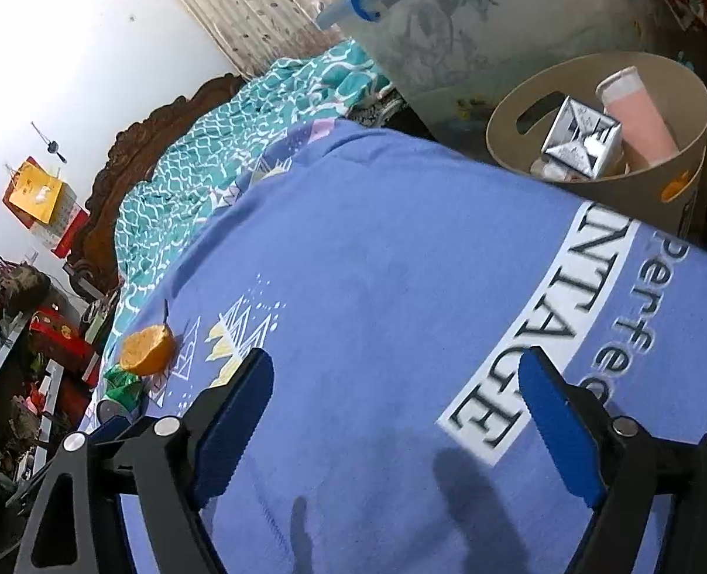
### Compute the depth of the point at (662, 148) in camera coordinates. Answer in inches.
around 7.0 inches

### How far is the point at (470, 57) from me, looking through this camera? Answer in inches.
around 14.9 inches

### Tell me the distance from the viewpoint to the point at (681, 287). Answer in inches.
around 4.2 inches

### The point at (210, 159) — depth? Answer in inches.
around 65.8 inches

